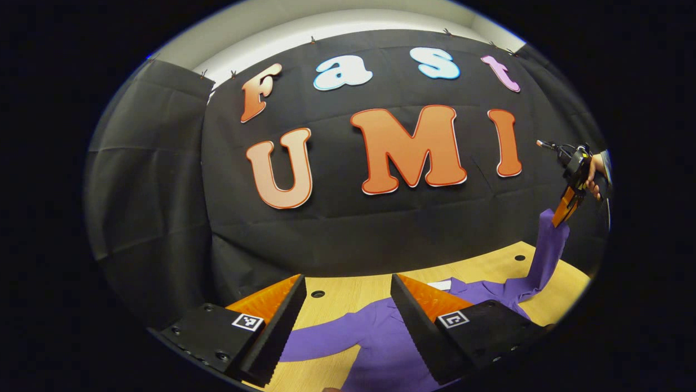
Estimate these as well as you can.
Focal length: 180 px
Question: Hey, which is nearer the camera, the point at 247,272 or the point at 356,301?
Answer: The point at 356,301

Question: Hey, which is nearer the camera, the point at 267,222 or the point at 381,331?
Answer: The point at 381,331

Question: For this image, is the point at 448,238 less than 20 inches away from the camera? Reply YES or NO.
Answer: NO

Question: Need depth of the point at 346,92 from the camera. I need it in inches.
Answer: About 22.6 inches

Question: What distance is the point at 382,281 from the camera at? I need it in inches.
Answer: About 25.9 inches

Question: Based on this photo, what's the distance between the point at 382,281 and the point at 247,272? I need it in inches.
Answer: About 27.6 inches

Question: Compute the norm of the vector from the point at 356,301 to the point at 267,222. I need it in inches.
Answer: About 20.9 inches

